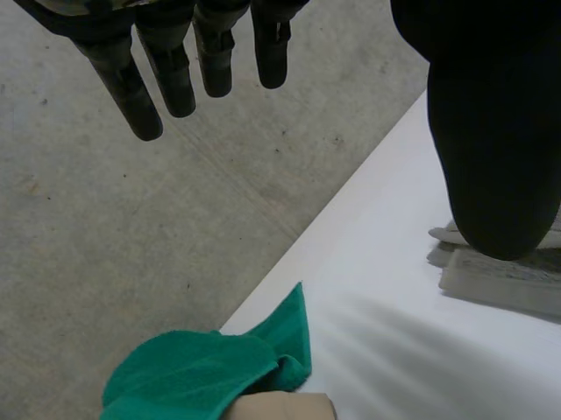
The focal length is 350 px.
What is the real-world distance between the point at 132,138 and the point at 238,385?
18.83 inches

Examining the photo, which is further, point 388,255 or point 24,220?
point 24,220

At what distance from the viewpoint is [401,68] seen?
30.83 inches

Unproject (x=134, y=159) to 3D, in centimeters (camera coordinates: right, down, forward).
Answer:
(-26.1, -9.5, 61.0)

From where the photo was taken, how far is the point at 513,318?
0.746 ft

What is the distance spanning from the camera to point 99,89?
0.59 meters

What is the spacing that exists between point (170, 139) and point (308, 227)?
1.034 feet

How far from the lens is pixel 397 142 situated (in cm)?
67.5

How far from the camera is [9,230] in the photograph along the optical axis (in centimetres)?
55.1

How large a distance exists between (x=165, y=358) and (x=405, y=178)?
1.364ft

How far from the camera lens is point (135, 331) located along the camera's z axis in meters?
0.61

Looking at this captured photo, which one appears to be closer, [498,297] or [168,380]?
[498,297]

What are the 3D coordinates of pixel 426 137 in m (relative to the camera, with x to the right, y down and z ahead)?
(0.242, -0.126, 0.571)

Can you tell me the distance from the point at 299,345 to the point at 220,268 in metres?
0.31

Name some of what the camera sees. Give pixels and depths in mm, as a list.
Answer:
- green cloth (211,368): 352 mm
- grey towel (504,280): 241 mm

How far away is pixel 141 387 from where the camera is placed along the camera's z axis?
33.6 cm

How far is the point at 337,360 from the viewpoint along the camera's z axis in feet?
1.07

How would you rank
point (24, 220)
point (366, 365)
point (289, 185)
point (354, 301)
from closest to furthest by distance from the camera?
1. point (366, 365)
2. point (354, 301)
3. point (24, 220)
4. point (289, 185)
